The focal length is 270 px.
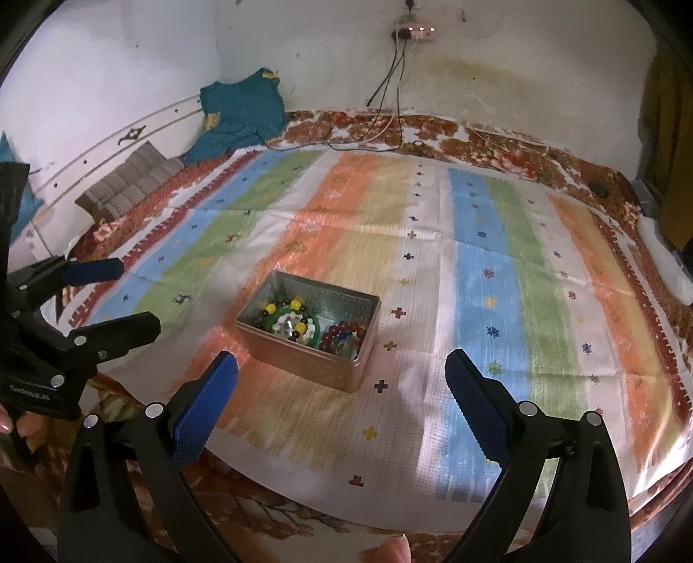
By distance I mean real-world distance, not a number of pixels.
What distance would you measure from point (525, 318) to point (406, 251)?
226 mm

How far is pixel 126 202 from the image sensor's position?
1.932 feet

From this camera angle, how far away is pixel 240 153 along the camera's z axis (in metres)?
0.81

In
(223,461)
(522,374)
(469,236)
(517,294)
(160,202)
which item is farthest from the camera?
(160,202)

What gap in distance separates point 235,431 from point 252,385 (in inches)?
2.53

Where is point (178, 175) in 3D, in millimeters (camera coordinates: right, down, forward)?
(-581, -374, 738)

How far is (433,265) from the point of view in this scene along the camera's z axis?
1.350 feet

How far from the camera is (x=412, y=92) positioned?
855 millimetres

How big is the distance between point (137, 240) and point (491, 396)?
697 millimetres

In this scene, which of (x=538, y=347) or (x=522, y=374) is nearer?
(x=522, y=374)

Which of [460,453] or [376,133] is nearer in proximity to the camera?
[460,453]

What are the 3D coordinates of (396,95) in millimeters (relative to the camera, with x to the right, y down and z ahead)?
(209, -770, 888)

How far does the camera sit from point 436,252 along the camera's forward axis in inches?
16.93

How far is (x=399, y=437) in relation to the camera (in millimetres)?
227

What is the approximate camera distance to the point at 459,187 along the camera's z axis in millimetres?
606

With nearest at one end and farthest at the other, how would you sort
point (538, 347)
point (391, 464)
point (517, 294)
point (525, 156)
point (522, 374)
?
point (391, 464), point (522, 374), point (538, 347), point (517, 294), point (525, 156)

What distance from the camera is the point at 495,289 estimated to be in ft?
1.23

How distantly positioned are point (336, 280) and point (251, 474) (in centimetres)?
28.8

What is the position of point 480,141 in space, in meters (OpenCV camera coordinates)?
(0.495, -0.519, 0.788)

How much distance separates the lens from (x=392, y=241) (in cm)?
45.7

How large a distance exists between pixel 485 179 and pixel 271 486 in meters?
0.81

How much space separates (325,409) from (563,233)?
0.66 m

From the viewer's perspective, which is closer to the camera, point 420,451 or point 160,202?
point 420,451
